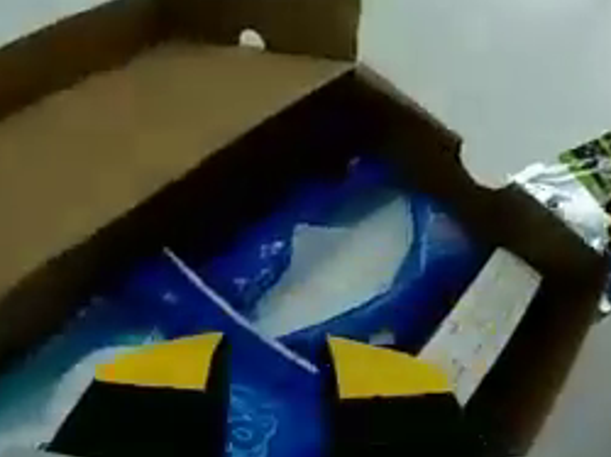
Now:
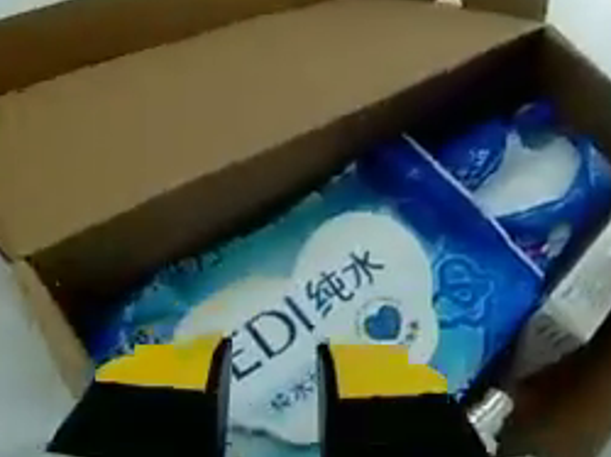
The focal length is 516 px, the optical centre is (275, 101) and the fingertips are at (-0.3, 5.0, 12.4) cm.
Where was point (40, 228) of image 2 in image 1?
out of view
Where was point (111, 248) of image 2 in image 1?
out of view
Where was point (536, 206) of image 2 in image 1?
[343, 312]
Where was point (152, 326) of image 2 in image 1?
out of view
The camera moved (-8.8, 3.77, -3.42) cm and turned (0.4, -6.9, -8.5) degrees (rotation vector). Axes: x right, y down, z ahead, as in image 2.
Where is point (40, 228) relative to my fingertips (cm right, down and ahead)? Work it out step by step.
In image 1: out of view, so can't triangulate
Depth ≈ 13.9 cm
Right of the camera ≈ -7.0 cm
Down from the camera ≈ 3.8 cm
Offset = (right, down, depth) - fingertips = (-7.0, 3.8, 13.9) - (-0.3, 5.0, 12.4) = (-6.7, -1.2, 1.5) cm
Between the fingers? no
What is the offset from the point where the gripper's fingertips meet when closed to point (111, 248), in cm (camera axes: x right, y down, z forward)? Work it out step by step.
In image 1: out of view, so can't triangulate
Depth ≈ 15.4 cm
Right of the camera ≈ -5.3 cm
Down from the camera ≈ 4.7 cm
Offset = (right, down, depth) - fingertips = (-5.3, 4.7, 15.4) - (-0.3, 5.0, 12.4) = (-5.0, -0.3, 3.0) cm
Between the fingers? no
